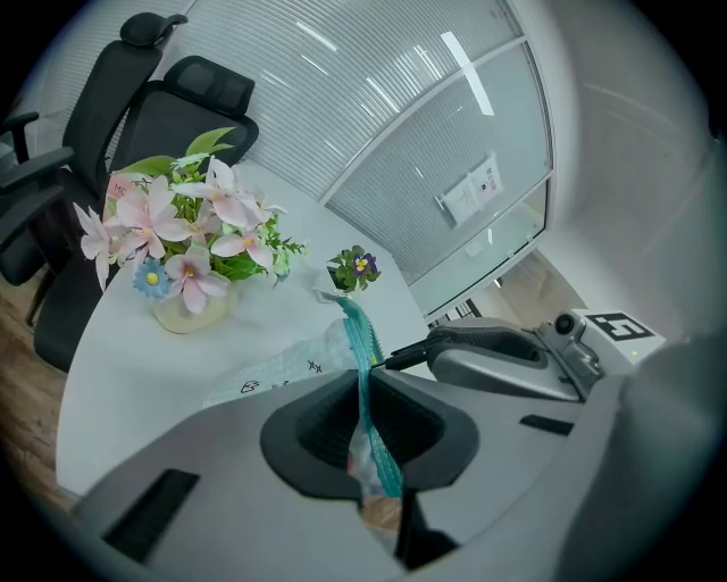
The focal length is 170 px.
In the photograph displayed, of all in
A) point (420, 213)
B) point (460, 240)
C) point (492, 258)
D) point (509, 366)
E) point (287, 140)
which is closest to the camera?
point (509, 366)

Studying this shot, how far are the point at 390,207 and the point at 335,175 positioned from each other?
370 mm

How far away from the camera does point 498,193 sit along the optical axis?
39.16 inches

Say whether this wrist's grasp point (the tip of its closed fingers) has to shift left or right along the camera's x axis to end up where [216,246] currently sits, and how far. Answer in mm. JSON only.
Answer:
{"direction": "left", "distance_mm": 122}

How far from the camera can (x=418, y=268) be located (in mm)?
1449

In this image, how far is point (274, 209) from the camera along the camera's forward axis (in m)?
0.195

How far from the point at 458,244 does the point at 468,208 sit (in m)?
0.351

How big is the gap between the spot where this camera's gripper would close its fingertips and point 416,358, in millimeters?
29

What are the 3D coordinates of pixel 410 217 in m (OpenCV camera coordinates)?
(0.314, -0.458, 1.041)

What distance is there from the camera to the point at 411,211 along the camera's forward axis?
1012 millimetres

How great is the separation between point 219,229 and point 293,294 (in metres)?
0.244

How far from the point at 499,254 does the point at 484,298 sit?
3.156m

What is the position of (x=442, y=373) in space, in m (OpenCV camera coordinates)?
(0.047, 0.050, 0.089)

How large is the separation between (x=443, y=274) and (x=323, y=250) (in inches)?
59.17

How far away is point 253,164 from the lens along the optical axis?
1.864ft

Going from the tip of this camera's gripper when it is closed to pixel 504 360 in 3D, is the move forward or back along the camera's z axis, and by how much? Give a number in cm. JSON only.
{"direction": "back", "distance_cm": 3.2}

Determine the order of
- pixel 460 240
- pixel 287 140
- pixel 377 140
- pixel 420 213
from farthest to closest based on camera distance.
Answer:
pixel 460 240 > pixel 420 213 > pixel 377 140 > pixel 287 140

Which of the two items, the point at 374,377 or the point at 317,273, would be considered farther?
the point at 317,273

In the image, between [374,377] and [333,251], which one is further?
[333,251]

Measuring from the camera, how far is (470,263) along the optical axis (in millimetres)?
1677

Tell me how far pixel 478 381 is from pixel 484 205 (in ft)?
4.824

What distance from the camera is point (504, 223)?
133.5cm

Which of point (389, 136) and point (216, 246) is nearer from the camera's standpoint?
point (216, 246)

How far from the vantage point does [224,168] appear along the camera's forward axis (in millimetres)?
105

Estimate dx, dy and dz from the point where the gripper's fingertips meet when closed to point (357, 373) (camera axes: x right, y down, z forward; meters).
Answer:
(-0.011, 0.001, -0.007)

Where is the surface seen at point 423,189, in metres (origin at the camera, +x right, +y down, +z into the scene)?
(0.362, -0.590, 0.905)

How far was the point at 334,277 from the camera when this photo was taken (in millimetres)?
365
